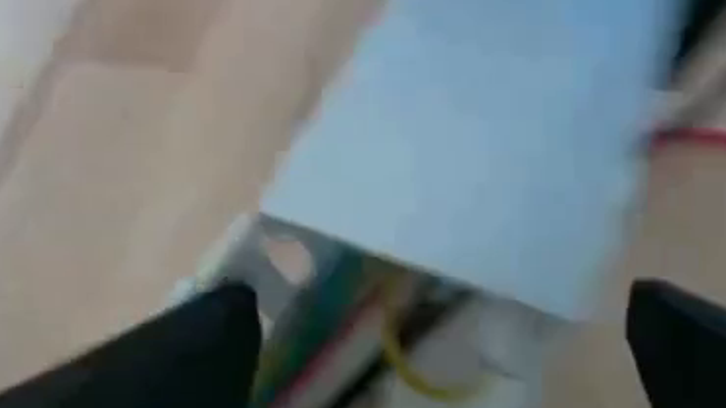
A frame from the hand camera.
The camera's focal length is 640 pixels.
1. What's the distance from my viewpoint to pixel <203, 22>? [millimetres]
approx. 204 mm
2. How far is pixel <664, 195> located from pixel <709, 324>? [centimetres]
approx. 8 cm
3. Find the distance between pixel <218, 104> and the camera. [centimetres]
approx. 19 cm
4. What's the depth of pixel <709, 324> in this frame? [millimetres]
approx. 83 mm
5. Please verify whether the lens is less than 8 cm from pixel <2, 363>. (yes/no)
no
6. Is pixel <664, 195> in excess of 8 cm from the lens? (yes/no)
yes
